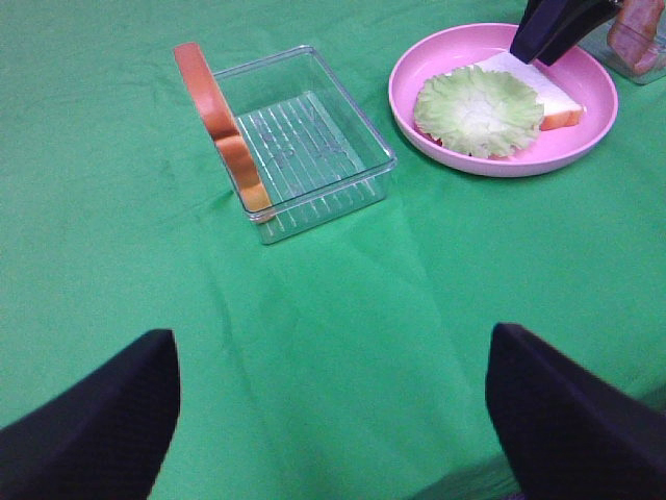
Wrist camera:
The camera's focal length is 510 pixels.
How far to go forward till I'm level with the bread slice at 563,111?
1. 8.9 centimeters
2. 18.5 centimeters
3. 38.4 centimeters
3
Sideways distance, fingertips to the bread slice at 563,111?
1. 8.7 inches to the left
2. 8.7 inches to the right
2
